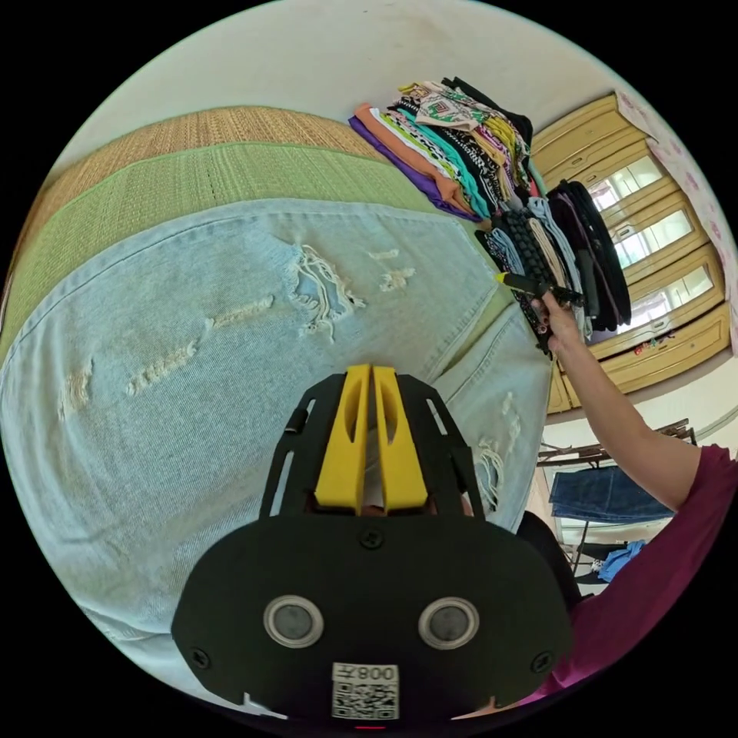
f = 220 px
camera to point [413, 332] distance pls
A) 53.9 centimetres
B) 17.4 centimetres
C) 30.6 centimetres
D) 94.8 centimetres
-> C) 30.6 centimetres
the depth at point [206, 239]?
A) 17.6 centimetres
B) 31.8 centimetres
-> A) 17.6 centimetres
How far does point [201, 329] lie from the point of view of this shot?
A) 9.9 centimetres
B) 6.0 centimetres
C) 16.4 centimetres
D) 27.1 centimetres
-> C) 16.4 centimetres
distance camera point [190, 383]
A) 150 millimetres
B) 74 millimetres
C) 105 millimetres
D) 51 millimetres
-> A) 150 millimetres
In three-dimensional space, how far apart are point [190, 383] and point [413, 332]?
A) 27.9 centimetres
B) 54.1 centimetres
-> A) 27.9 centimetres
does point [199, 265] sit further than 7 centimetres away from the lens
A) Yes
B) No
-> A) Yes
